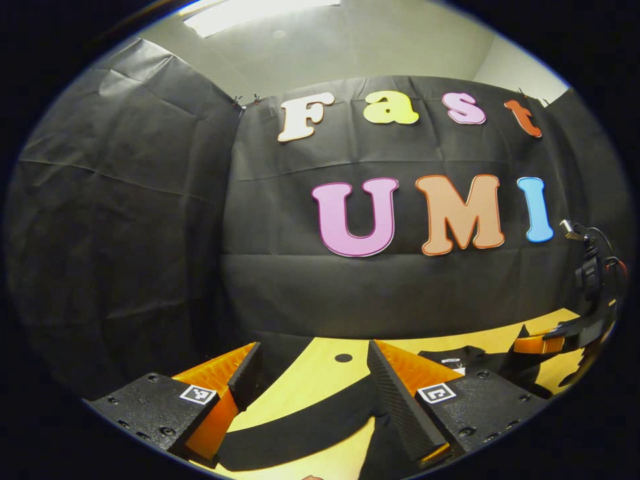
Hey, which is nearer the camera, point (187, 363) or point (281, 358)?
point (187, 363)
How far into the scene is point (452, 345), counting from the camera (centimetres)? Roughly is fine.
48 centimetres
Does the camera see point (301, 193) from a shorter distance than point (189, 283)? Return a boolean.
false
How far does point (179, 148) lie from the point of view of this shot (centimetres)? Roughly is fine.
57 centimetres
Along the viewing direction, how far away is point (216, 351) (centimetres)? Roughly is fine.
66 centimetres
